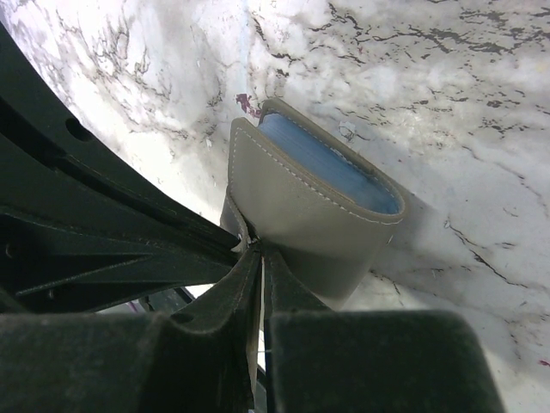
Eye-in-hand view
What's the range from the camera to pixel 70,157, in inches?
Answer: approx. 4.2 inches
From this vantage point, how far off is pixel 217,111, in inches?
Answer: approx. 7.3 inches
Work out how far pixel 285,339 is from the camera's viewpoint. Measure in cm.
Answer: approx. 3.2 centimeters
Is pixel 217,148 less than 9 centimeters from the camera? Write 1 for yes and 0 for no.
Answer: 0
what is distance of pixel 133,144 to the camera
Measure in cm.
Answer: approx. 29.4 centimeters
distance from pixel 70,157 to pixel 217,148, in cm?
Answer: approx. 9.9 centimeters
